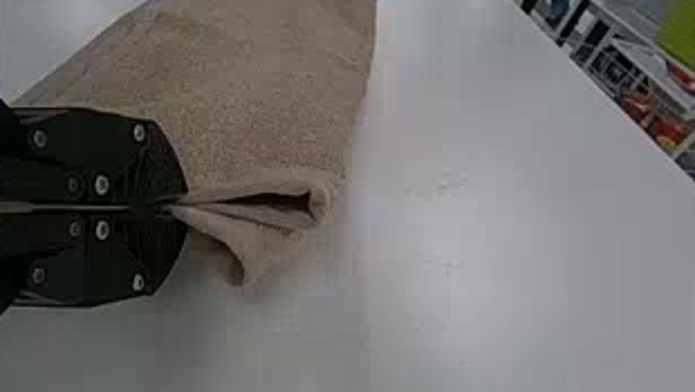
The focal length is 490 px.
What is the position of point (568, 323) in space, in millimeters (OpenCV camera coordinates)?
(127, 74, 277)

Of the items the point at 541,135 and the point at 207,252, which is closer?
the point at 207,252

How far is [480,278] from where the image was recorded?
0.281 m

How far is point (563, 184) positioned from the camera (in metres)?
0.389

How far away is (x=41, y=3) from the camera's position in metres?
0.345

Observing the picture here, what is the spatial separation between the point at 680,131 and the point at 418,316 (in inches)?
67.08

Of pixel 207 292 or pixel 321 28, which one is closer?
pixel 207 292

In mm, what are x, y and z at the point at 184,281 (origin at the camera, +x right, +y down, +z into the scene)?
(-74, 39, 220)

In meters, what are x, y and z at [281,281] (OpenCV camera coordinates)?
(-0.032, 0.042, 0.238)

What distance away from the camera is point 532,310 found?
276mm

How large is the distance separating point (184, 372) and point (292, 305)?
57 mm

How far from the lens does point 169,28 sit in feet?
1.032

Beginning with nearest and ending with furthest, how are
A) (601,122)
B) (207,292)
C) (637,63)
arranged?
(207,292)
(601,122)
(637,63)

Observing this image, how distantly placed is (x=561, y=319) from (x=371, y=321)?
11.9 cm

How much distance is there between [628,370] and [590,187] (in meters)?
0.175

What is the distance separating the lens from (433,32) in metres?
0.539

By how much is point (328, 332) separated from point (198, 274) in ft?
0.216

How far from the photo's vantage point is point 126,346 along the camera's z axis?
0.628ft

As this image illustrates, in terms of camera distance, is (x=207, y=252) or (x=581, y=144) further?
(x=581, y=144)

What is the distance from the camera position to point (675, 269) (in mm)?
350

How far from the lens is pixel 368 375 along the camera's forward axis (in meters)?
0.215

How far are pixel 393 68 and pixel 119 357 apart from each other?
13.27 inches

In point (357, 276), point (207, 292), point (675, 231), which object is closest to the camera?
point (207, 292)
